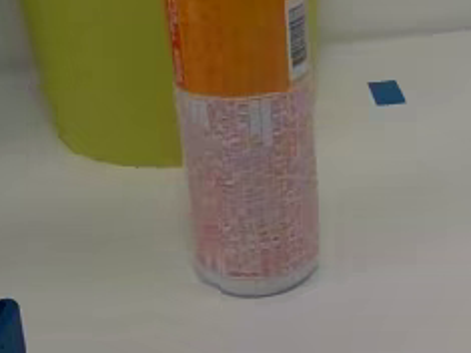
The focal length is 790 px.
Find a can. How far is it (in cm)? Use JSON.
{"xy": [237, 29], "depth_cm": 26.6}
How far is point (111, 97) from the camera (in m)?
0.401
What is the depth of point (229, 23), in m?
0.265
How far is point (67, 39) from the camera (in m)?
0.397
